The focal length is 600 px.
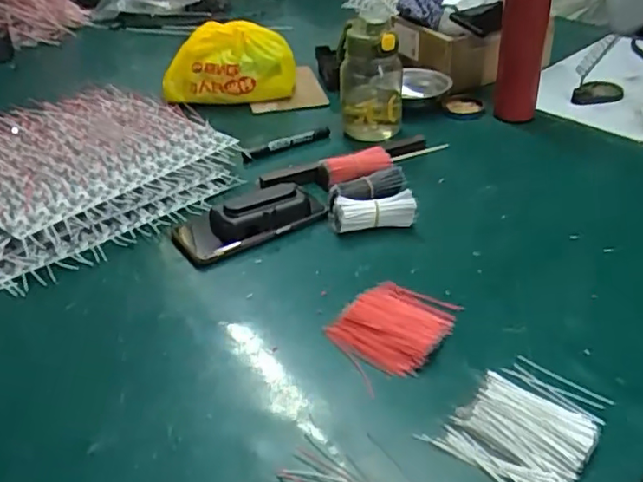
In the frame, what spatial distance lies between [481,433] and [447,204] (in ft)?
1.074

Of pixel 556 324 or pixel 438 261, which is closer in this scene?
pixel 556 324

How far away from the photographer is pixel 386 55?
2.572ft

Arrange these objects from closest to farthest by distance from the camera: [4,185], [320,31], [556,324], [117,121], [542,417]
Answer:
[542,417] < [556,324] < [4,185] < [117,121] < [320,31]

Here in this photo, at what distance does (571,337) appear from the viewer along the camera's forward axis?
529mm

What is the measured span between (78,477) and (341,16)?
1233mm

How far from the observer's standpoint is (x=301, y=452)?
0.451 meters

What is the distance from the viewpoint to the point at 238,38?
3.095 ft

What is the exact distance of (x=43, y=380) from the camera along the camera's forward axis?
528mm

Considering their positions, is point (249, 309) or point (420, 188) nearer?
point (249, 309)

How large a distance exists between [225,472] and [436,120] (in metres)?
0.621

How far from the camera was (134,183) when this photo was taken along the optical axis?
71.5 cm

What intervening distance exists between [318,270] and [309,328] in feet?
0.285

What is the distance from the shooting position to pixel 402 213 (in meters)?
0.667

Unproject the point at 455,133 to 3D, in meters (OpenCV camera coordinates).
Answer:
(0.195, -0.157, 0.859)

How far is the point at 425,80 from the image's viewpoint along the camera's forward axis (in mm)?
960

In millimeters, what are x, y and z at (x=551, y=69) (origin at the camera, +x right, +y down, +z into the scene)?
(403, -300, 1018)

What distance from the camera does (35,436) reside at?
478 millimetres

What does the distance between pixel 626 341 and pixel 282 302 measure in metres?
0.314

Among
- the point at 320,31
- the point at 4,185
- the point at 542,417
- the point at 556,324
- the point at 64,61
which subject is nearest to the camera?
the point at 542,417

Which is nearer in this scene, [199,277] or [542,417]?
[542,417]

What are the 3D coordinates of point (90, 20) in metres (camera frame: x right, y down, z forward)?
(-0.477, -0.459, 1.283)

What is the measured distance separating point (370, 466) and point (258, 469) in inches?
3.11
